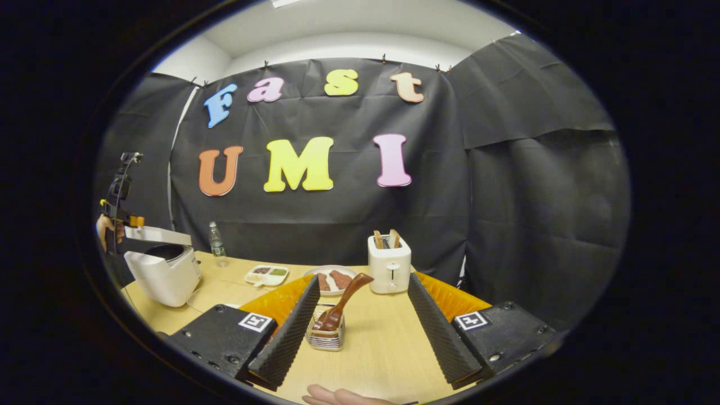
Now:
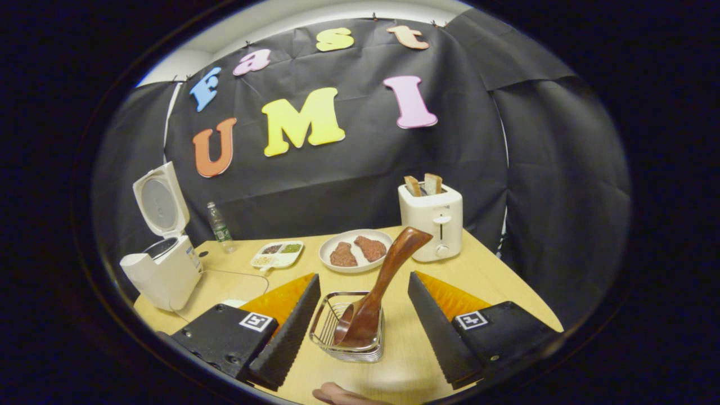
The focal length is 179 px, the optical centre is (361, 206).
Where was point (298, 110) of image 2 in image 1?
[297, 154]
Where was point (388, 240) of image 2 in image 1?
[354, 276]
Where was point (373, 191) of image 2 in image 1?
[349, 236]
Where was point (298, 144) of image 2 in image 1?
[293, 186]
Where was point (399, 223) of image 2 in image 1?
[366, 263]
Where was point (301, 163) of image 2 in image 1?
[293, 203]
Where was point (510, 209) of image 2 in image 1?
[468, 257]
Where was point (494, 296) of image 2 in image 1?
hidden
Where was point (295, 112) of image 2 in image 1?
[294, 156]
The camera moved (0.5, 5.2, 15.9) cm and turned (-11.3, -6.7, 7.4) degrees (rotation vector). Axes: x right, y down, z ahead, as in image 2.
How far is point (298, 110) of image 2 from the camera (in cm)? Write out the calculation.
Same point in image 1: (297, 154)
Lens distortion: too large to triangulate
Depth by eye ≈ 62.0 cm
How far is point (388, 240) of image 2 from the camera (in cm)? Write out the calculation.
Same point in image 1: (354, 276)
Lens distortion: too large to triangulate
Depth by eye ≈ 47.9 cm
